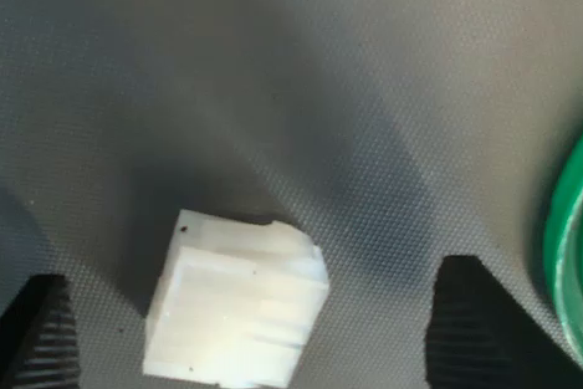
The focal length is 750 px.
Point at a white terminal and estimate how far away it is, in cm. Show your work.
Position in the image: (243, 288)
Edge pixels: (157, 288), (316, 316)
Apparent size = √((316 - 157)² + (316 - 288)²) = 161 px
Physical size ≈ 2.5 cm
Depth = focal length × physical size / apparent size = 750 × 2.5 / 161 = 11.6 cm
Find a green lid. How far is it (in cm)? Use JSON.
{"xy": [577, 251], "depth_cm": 12.6}
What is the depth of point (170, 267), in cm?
11.6
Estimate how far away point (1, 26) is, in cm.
10.5
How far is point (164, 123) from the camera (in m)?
0.114
